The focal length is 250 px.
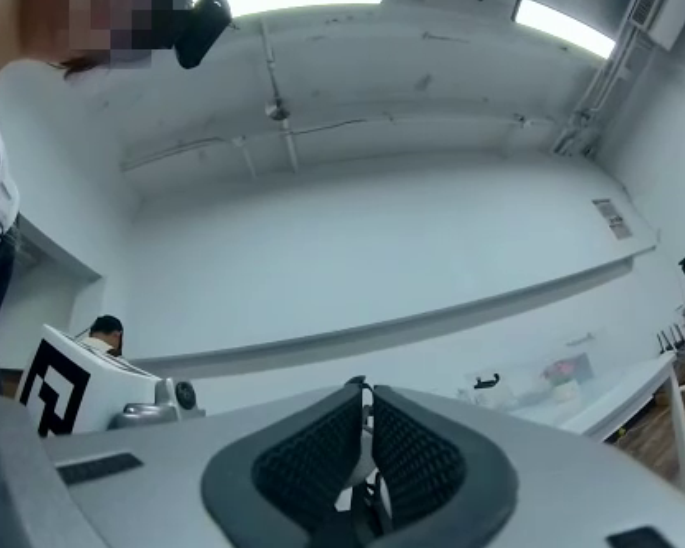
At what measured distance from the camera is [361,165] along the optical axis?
2252 mm

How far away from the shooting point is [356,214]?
197.5 cm

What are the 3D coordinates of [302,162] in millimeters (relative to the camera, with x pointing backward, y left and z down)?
(-2238, 396, -1059)

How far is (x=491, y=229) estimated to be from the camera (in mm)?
1847

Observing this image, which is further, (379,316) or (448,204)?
(448,204)

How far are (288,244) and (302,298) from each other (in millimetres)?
462

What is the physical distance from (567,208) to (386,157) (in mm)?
1976

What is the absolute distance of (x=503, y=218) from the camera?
1.895 meters

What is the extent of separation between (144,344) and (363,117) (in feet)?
8.137

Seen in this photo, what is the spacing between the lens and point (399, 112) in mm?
1888

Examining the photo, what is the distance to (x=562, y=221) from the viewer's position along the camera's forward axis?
6.085 ft

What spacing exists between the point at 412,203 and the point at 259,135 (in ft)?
4.577

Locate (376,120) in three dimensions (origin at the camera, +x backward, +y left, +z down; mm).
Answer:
(-1860, -264, -1281)

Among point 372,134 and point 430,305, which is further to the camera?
point 372,134

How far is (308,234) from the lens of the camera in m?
1.912

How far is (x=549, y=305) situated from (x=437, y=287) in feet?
3.450

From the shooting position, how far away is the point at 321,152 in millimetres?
2171

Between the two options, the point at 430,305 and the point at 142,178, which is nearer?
the point at 430,305

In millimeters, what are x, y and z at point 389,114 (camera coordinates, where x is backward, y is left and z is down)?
(-1879, -383, -1373)

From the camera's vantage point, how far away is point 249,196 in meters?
2.139

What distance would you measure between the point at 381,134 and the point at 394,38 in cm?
83.6
